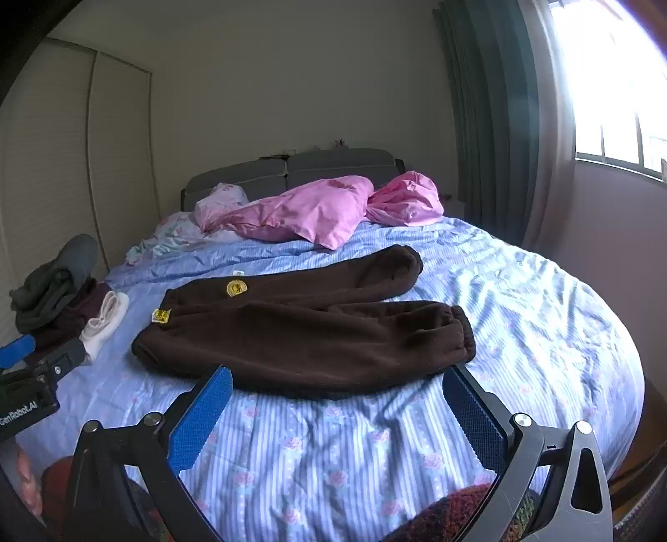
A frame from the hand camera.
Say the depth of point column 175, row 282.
61.6 centimetres
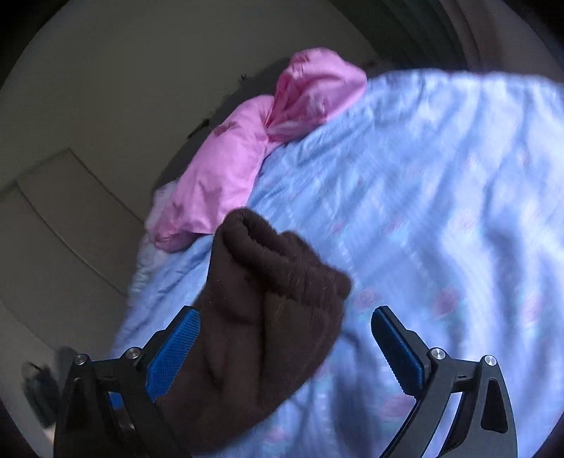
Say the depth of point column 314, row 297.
14.0 centimetres
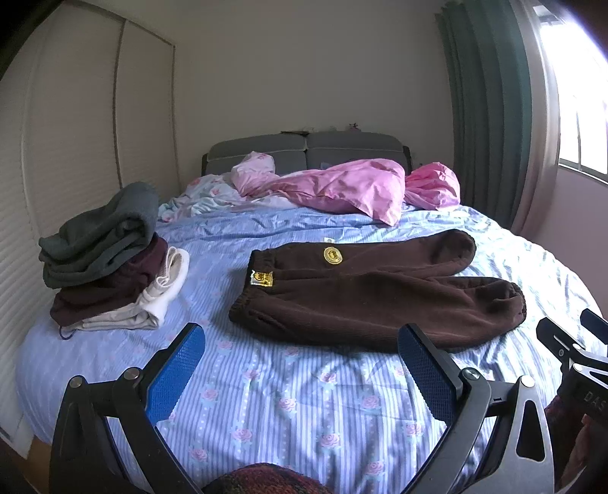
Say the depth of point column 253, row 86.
176.9 centimetres
